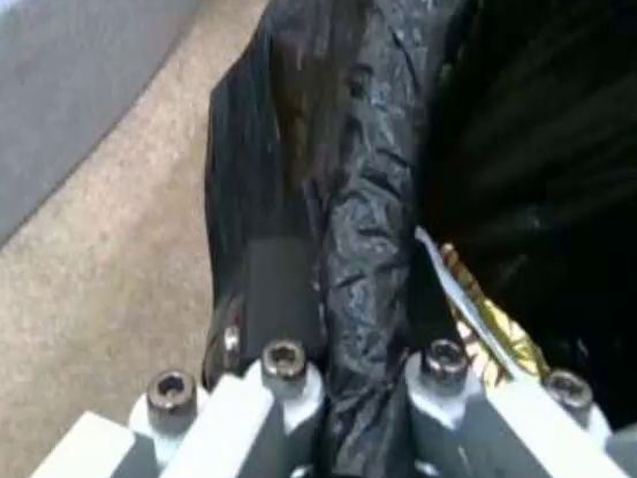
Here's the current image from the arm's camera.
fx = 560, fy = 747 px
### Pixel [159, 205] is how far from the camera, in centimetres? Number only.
57.8

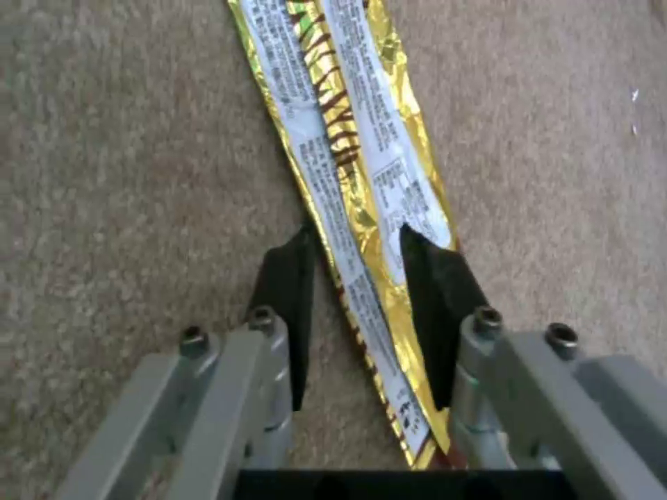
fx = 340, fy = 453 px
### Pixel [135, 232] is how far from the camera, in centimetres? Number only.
10.1

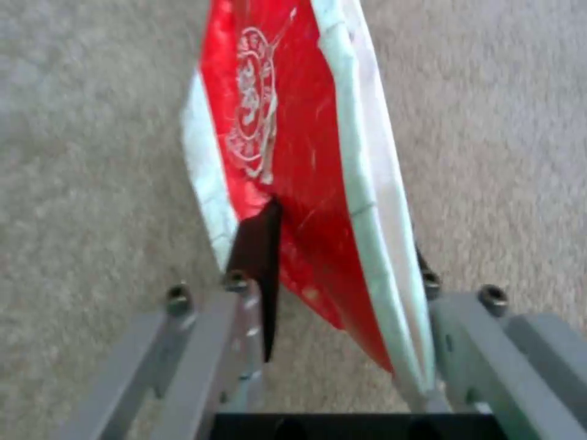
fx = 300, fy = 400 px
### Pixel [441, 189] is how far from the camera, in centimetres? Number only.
18.9

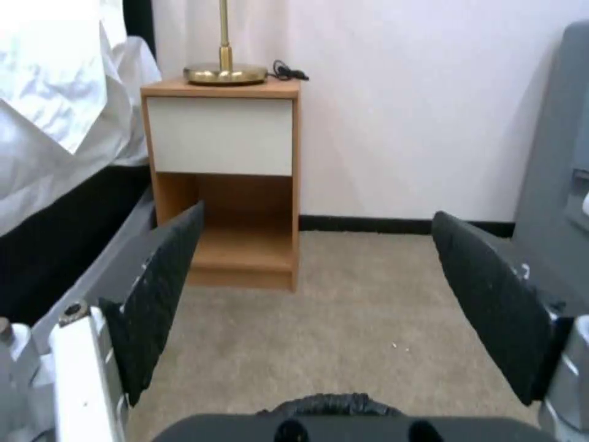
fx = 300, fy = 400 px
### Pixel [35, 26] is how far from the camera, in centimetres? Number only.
44.0

